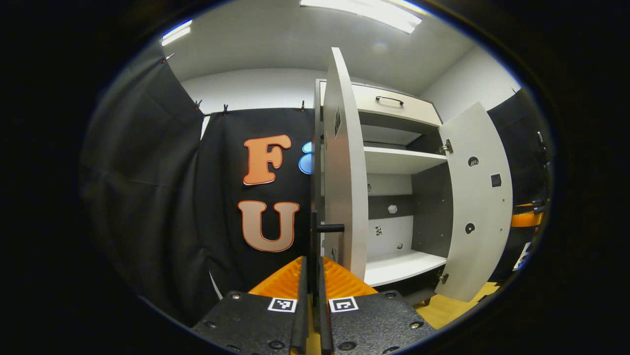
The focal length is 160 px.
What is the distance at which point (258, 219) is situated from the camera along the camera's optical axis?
2.394 ft

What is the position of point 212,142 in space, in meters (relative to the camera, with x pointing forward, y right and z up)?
(0.737, -0.568, 0.244)

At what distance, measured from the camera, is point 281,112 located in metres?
0.876

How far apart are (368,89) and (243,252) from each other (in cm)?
102.1

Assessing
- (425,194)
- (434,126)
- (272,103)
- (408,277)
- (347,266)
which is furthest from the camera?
(272,103)

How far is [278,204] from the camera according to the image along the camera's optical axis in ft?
2.474

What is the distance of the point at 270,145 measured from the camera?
0.806 metres

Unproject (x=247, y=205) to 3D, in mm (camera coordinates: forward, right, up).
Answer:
(731, -328, -142)

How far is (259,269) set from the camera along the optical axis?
0.693 metres

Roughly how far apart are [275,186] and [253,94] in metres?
1.045

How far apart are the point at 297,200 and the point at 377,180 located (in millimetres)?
400

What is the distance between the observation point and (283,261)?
0.715 m

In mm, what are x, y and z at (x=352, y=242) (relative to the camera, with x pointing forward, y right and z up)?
(115, 32, -57)

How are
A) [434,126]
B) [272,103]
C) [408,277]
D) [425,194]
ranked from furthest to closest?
[272,103] → [425,194] → [434,126] → [408,277]

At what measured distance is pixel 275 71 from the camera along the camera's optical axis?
4.094 feet

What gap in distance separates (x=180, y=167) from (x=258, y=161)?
1.325 ft

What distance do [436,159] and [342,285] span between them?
22.59 inches

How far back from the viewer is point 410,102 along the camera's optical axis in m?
0.459

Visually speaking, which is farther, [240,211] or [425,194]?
[240,211]

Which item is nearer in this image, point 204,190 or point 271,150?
point 204,190

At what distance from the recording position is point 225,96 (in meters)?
1.129

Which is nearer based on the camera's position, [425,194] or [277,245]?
[425,194]

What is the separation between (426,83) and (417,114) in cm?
169.9
